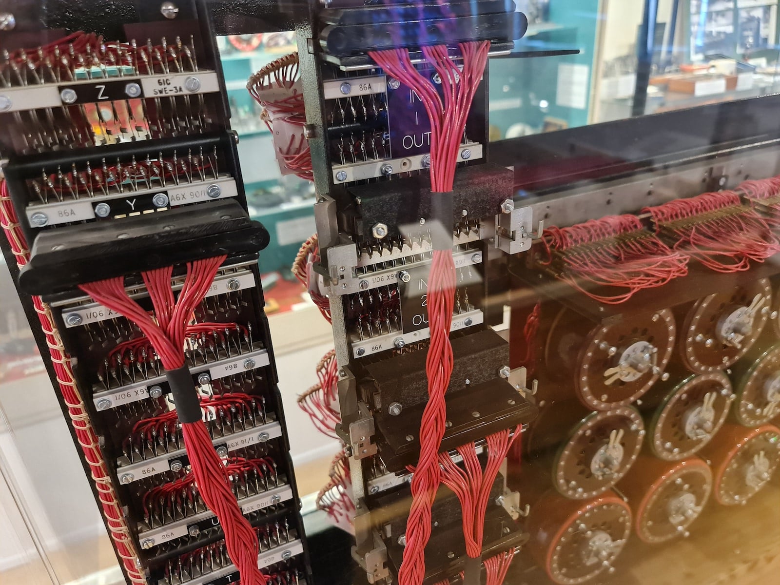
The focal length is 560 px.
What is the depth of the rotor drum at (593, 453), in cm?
67.2
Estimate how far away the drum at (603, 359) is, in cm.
60.4
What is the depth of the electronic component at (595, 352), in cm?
60.4
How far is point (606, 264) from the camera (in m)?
0.567
